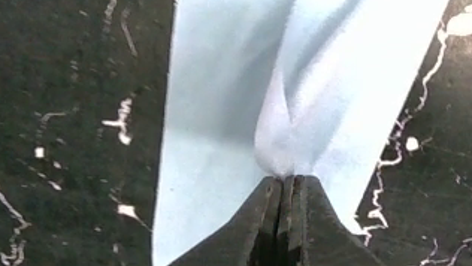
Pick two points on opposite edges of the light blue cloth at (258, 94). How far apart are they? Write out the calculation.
Physical size: about 7.0 cm
Endpoints: (169, 84), (398, 112)
Apparent size = sqrt((398 - 169)^2 + (112 - 84)^2) = 231 px
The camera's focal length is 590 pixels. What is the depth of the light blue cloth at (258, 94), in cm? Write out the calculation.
Depth = focal length * physical size / apparent size = 590 * 7.0 / 231 = 17.9 cm
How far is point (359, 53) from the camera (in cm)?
17.0
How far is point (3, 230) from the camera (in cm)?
20.6
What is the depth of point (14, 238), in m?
0.21
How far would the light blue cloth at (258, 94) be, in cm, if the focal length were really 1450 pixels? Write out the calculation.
Depth = focal length * physical size / apparent size = 1450 * 7.0 / 231 = 43.9 cm
